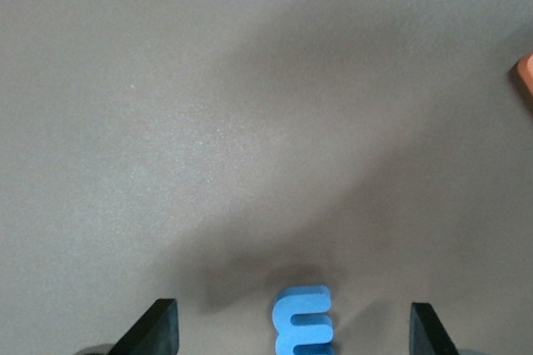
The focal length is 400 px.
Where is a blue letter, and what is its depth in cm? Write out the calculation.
Position in the image: (305, 332)
Edge pixels: (278, 333), (334, 328)
Apparent span = √((334 − 278)² + (333 − 328)²) = 56 px
Real span ≈ 2.3 cm
Distance from the camera = focal length × real span / apparent span = 400 × 2.3 / 56 = 16.4 cm
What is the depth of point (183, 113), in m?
0.154
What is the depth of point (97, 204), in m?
0.160
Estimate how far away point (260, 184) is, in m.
0.159
